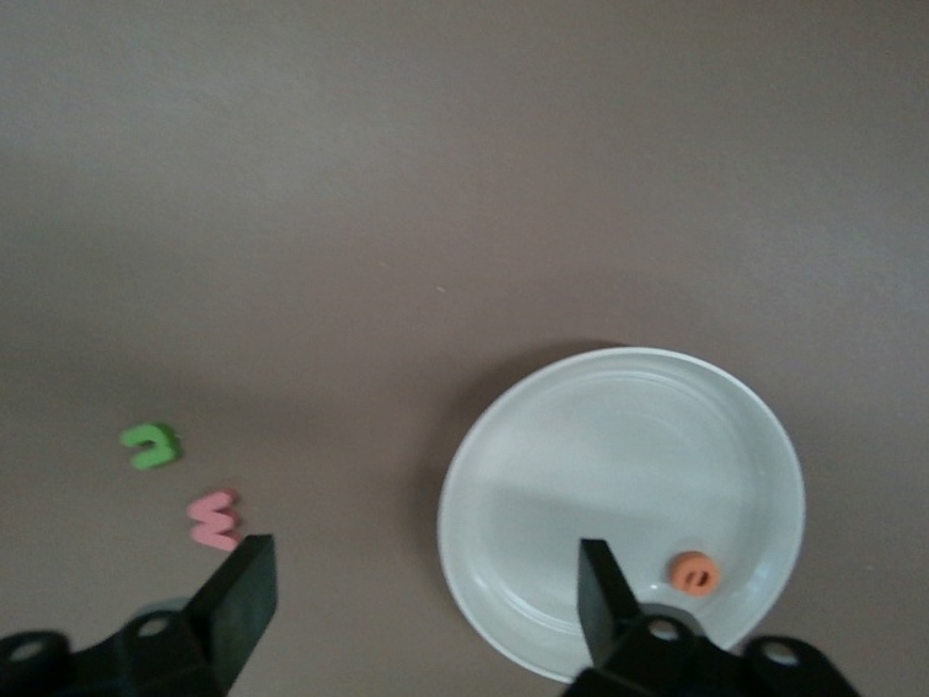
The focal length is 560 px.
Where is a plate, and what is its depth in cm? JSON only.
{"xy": [640, 449], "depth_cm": 31.5}
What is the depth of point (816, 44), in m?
0.286
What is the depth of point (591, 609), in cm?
13.2
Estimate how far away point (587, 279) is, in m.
0.305
